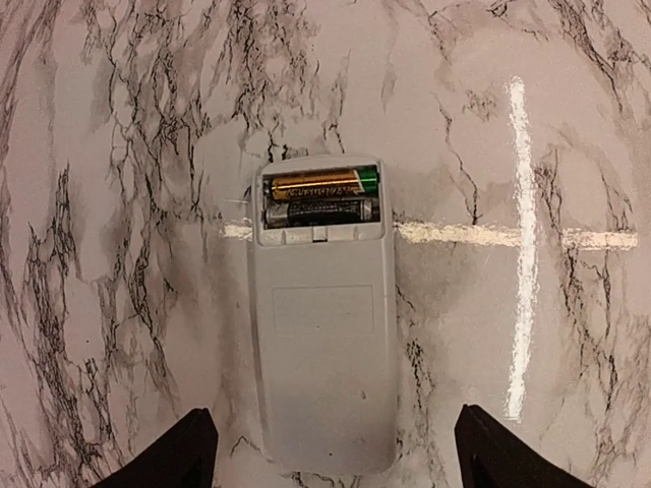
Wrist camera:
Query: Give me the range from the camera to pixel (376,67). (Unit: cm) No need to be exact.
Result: Its depth is about 14 cm.
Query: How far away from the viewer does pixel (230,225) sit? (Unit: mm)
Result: Approximately 150 mm.
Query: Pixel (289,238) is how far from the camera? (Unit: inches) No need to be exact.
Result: About 5 in from the camera.
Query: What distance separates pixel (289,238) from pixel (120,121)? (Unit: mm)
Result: Close to 130 mm.
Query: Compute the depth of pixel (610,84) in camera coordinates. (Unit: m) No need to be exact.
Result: I'd estimate 0.12 m.
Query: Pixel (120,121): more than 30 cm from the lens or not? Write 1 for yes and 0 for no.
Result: 0
